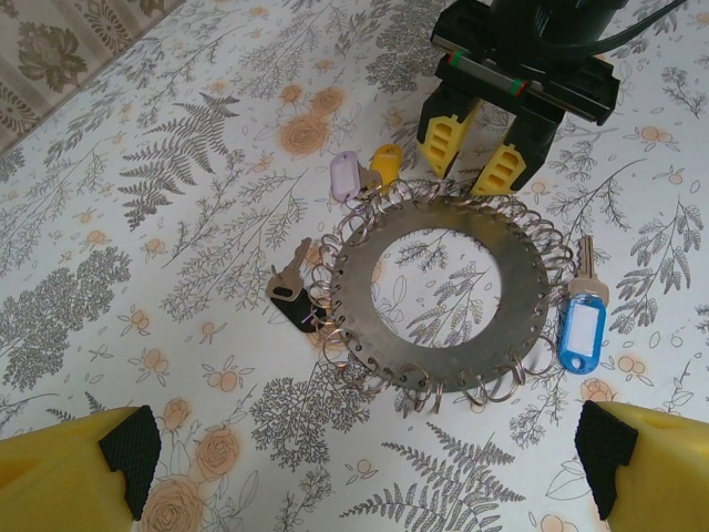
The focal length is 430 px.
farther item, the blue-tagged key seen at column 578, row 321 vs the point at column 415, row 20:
point at column 415, row 20
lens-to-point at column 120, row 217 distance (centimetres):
36.3
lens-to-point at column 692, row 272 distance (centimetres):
26.1
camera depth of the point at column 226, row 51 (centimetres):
44.5
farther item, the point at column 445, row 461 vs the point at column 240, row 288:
point at column 240, row 288
